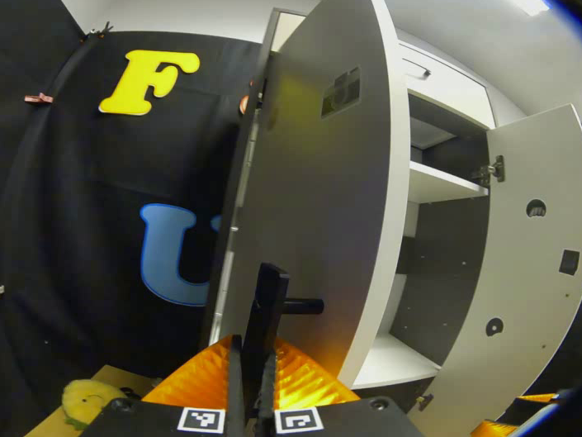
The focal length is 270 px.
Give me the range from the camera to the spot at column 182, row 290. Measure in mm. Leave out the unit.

663

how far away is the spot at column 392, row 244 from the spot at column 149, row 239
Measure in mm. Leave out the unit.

675

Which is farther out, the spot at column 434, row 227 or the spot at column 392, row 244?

spot at column 434, row 227

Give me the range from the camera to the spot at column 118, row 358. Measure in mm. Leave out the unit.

602

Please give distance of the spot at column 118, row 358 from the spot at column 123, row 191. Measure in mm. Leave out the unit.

612

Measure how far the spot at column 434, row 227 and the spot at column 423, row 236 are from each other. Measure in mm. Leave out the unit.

55

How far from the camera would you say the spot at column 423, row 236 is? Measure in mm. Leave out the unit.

688

